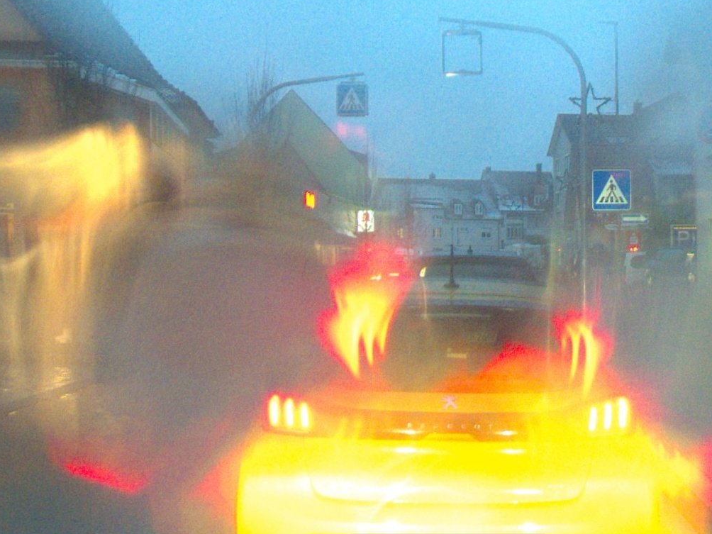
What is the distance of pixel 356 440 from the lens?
425 cm

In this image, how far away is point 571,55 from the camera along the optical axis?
21804mm

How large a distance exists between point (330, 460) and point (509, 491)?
2.22 ft

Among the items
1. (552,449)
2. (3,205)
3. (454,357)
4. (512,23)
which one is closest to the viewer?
(552,449)

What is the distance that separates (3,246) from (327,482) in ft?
107

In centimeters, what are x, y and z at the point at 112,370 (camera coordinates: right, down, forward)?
(-361, 147, 1761)

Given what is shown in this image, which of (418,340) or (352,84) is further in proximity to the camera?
(352,84)

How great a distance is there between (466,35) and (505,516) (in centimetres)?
1888

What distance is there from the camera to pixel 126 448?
9929 mm

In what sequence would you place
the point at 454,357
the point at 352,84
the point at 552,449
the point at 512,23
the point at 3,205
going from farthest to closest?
1. the point at 3,205
2. the point at 352,84
3. the point at 512,23
4. the point at 454,357
5. the point at 552,449

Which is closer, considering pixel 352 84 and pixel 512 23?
pixel 512 23

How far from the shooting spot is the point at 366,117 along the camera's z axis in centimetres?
2869

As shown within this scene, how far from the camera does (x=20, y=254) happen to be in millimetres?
35224

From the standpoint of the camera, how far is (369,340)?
4.71 meters

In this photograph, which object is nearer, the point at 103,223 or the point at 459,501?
the point at 459,501

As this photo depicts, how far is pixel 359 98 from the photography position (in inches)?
1125

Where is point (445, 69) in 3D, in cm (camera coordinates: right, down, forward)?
(174, -363, 2205)

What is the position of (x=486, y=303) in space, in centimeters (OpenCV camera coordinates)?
(53, 14, 463)

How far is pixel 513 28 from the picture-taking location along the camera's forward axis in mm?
22061

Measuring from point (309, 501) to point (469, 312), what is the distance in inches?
38.5

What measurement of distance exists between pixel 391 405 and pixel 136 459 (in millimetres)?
5604

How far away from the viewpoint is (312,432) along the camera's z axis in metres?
4.39

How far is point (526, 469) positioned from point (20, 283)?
108 ft
